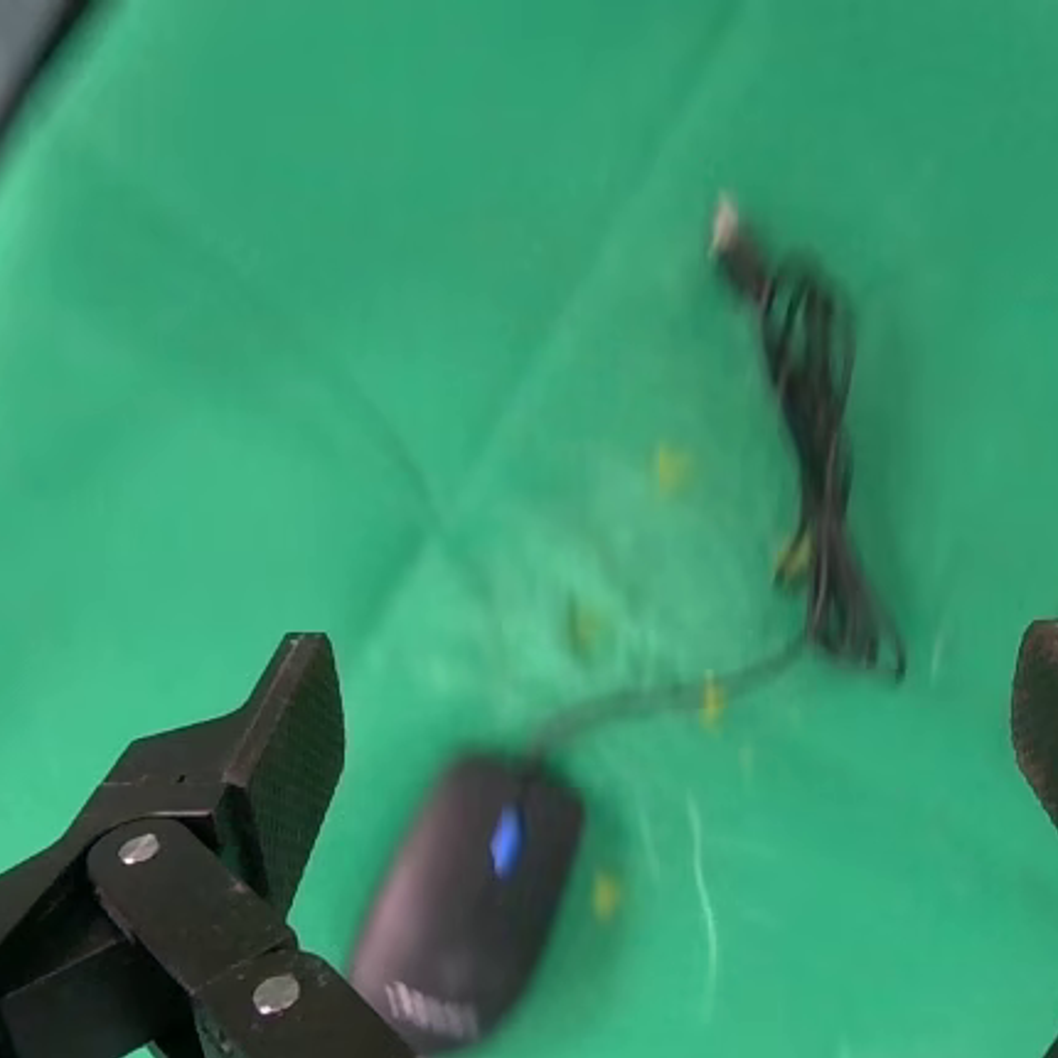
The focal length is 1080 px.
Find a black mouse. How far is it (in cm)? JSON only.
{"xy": [451, 941], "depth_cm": 32.7}
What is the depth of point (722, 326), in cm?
32.8
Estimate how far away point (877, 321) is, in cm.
34.3
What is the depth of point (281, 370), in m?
0.29
